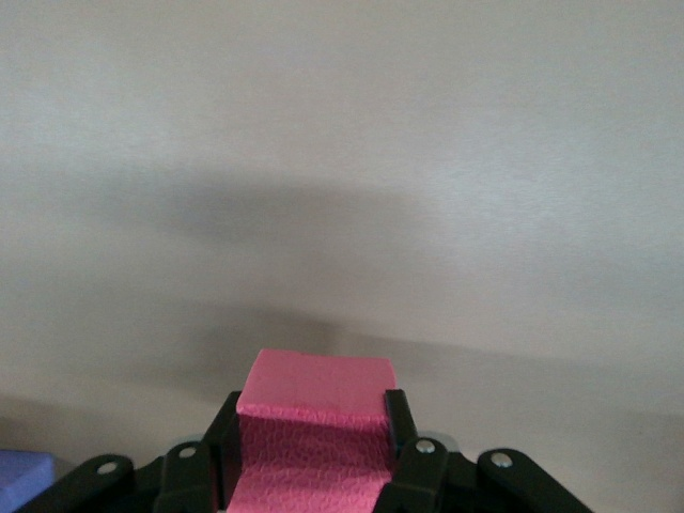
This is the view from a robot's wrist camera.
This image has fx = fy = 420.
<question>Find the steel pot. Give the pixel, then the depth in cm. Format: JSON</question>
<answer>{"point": null, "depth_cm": null}</answer>
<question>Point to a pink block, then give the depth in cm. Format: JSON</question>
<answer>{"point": [315, 394], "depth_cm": 14}</answer>
